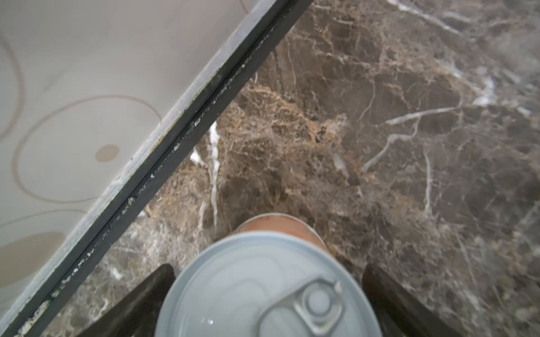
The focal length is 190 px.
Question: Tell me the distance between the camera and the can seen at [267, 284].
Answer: 0.06 meters

